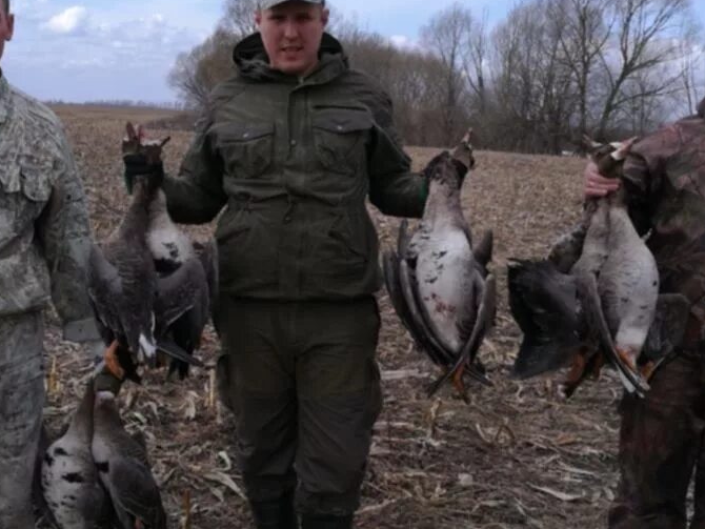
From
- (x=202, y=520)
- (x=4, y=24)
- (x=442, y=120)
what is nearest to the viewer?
(x=4, y=24)

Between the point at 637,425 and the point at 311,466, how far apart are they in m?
1.52

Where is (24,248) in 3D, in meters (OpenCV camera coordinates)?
(-1.36, -0.06, 3.79)

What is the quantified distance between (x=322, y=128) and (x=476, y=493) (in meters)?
2.86

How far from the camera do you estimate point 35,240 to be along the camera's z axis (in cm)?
393

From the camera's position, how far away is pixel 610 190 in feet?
13.0

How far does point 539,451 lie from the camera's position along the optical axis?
662 centimetres

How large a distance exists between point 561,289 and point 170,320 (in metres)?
1.65

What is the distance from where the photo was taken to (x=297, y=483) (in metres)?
4.40

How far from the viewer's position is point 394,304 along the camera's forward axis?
403 cm

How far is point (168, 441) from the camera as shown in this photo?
20.8 ft

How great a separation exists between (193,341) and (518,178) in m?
24.0

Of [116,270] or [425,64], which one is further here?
[425,64]

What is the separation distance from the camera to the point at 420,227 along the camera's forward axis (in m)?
3.93

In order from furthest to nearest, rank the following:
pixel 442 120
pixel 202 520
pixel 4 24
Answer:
pixel 442 120 → pixel 202 520 → pixel 4 24

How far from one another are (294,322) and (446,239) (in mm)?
810

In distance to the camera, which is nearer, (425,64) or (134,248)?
(134,248)

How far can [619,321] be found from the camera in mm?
3809

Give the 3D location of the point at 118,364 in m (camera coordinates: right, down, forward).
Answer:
(-1.00, 0.43, 3.85)

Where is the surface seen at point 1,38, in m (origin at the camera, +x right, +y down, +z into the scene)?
(-1.42, -0.91, 3.73)

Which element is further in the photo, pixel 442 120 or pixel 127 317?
pixel 442 120

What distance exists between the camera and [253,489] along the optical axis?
173 inches

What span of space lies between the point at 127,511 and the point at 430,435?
3.09 meters
